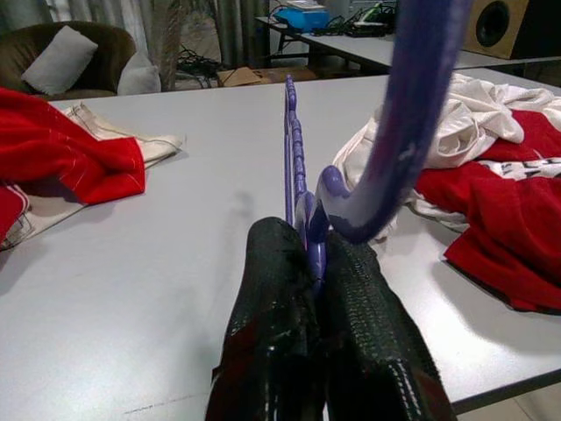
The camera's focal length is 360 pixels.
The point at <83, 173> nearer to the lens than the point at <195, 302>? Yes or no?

No.

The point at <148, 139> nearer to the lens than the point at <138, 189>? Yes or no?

No.

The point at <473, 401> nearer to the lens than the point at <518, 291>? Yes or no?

Yes.

